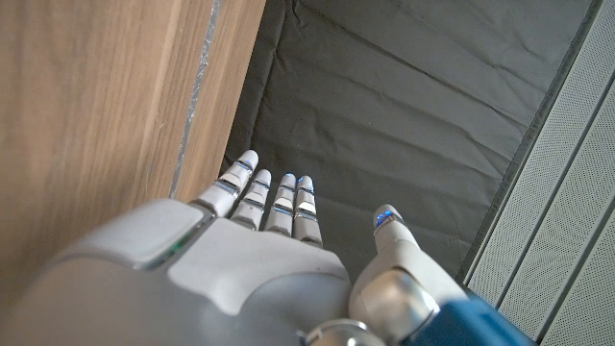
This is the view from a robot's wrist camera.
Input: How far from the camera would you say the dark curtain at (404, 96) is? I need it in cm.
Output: 57.1
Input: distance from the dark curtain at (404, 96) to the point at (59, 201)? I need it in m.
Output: 0.633
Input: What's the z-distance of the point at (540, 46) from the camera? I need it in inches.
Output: 23.4
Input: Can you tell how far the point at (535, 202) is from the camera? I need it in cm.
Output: 119.1
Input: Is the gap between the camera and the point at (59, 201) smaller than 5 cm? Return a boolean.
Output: False
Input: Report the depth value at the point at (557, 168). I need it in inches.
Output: 44.9
